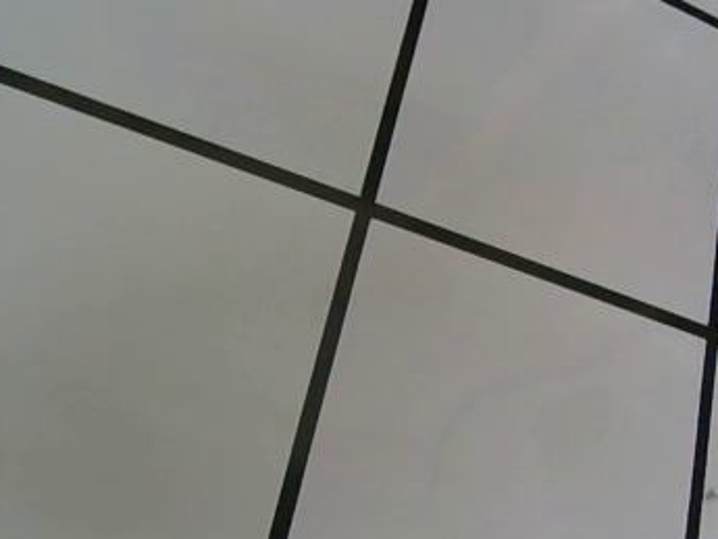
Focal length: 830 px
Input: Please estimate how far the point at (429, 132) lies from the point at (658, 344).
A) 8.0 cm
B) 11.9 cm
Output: A) 8.0 cm
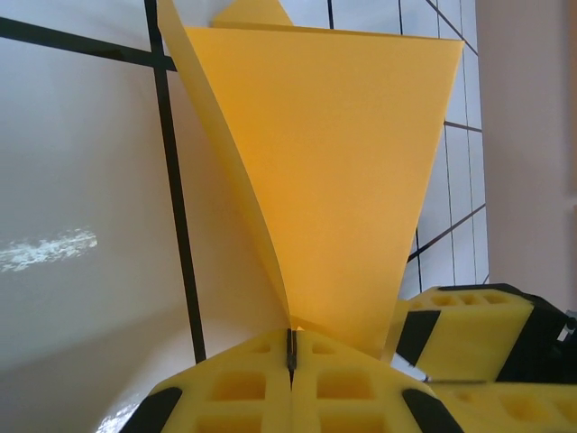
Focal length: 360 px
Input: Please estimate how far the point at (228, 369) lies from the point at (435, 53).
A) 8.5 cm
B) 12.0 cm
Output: A) 8.5 cm
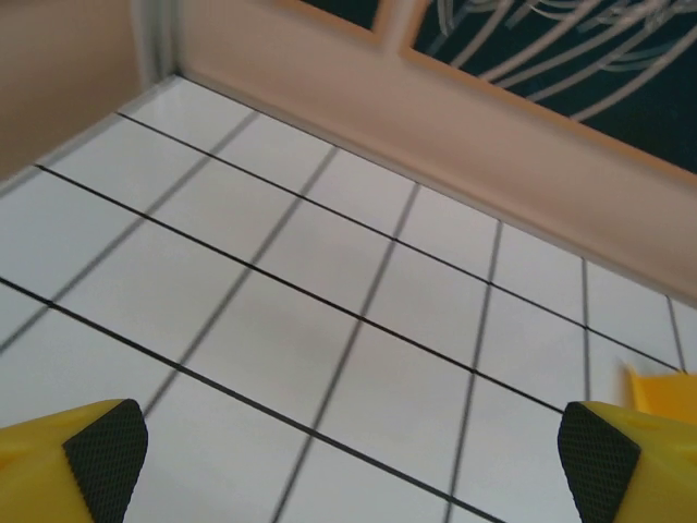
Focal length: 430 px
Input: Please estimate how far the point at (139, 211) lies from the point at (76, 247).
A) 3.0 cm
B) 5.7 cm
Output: B) 5.7 cm
